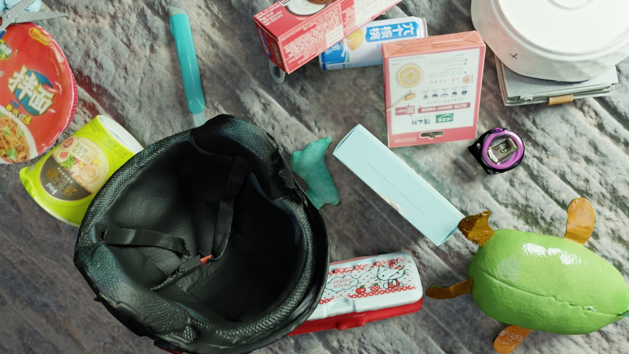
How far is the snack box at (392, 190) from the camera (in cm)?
56.8
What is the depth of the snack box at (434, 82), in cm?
55.5
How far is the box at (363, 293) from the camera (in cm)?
57.5
